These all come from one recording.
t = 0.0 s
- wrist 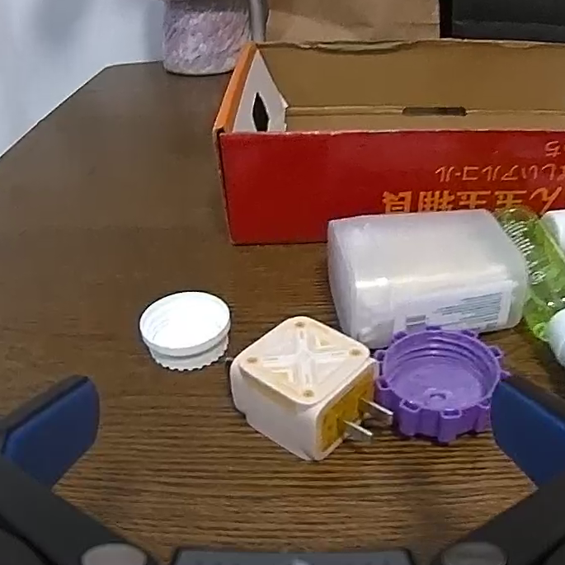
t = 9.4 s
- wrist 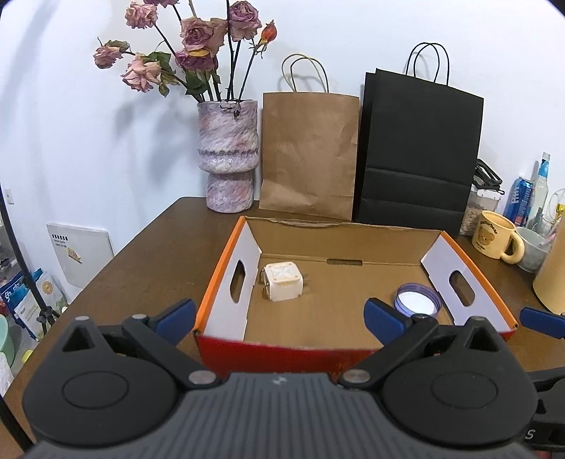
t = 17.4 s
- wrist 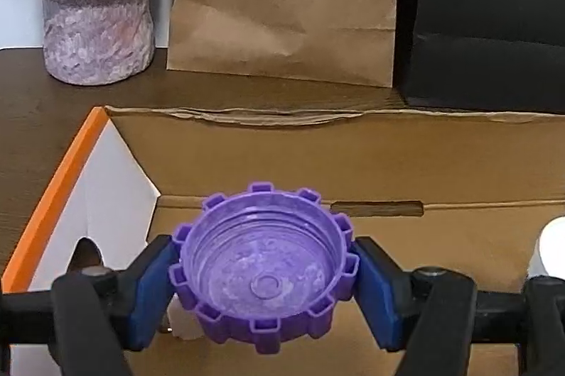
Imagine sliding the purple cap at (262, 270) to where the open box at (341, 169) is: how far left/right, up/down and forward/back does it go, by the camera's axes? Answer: 1.8 inches right; 0.5 inches up; 6.5 inches forward
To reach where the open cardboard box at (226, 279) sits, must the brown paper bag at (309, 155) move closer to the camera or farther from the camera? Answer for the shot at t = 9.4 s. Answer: closer
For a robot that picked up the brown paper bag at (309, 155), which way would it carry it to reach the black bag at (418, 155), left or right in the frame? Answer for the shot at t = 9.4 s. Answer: right
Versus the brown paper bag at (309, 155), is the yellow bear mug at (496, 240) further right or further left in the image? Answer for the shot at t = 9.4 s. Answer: right
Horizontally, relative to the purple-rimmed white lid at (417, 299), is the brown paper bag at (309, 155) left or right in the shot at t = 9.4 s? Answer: left
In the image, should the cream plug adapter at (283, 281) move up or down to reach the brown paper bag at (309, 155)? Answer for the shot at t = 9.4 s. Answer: up
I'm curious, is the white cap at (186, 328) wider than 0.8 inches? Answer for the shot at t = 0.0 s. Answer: yes
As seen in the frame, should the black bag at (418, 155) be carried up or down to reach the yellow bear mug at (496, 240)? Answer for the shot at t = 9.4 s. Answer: down
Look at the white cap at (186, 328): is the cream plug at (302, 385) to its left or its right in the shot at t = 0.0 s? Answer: right
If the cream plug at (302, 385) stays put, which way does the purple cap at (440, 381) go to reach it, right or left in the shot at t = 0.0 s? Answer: left
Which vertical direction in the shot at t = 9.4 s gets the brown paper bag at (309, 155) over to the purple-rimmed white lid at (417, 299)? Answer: down
